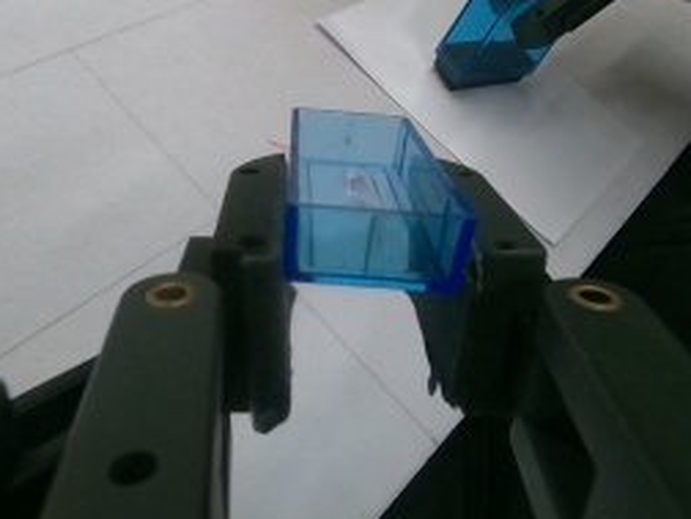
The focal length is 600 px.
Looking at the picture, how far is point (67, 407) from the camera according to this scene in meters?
0.074

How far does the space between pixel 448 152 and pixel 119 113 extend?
0.139m

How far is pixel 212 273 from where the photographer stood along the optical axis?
87 mm

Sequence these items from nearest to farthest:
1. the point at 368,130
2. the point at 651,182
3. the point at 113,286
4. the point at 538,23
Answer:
the point at 368,130 → the point at 113,286 → the point at 538,23 → the point at 651,182

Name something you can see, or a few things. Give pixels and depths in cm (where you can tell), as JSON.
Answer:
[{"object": "clear blue cap", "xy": [374, 204]}, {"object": "stamp", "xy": [494, 31], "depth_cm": 26.5}]

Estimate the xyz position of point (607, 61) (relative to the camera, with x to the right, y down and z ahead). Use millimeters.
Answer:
(148, -112, 345)

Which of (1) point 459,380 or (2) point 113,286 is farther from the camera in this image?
(2) point 113,286

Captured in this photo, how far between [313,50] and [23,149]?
0.437ft

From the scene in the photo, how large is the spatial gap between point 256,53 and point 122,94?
64 mm

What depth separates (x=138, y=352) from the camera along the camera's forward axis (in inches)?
2.65

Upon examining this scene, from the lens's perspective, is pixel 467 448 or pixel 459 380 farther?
pixel 467 448

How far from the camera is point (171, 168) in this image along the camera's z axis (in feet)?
0.703

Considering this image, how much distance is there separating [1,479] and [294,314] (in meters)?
0.144

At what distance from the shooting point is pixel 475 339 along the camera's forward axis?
0.092 m

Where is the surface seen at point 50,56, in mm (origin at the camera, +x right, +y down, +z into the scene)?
(-113, -78, 221)

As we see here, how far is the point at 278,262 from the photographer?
85 mm

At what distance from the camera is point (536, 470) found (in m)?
0.084

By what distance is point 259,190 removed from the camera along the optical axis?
102mm
